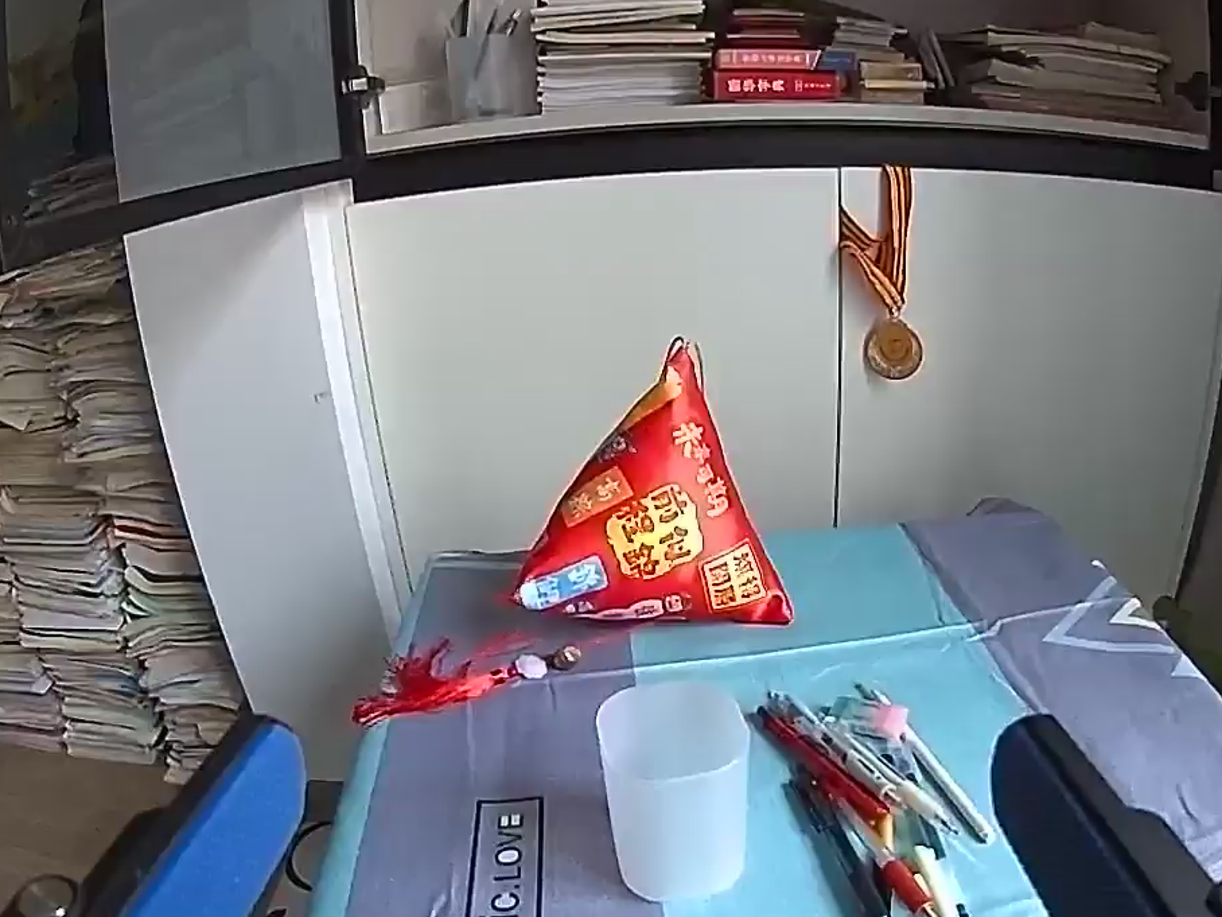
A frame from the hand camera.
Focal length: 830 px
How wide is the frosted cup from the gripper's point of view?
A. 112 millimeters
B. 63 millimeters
B
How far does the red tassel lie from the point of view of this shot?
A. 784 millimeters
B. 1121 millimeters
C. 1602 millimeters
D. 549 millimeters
D
